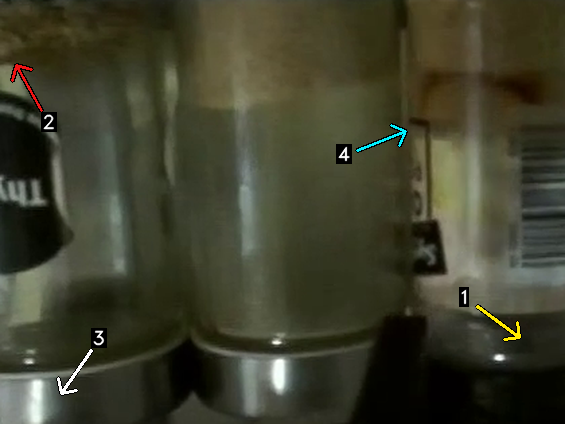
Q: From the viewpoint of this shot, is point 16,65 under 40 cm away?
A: yes
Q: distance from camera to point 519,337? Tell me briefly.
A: Maybe 18.6 cm.
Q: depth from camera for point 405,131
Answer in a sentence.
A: That's 19.4 cm.
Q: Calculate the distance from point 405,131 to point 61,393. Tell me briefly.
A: About 7.9 cm, straight-line.
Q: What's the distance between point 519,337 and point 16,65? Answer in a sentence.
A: That's roughly 10.2 cm.
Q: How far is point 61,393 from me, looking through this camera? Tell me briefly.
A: 18.9 cm from the camera.
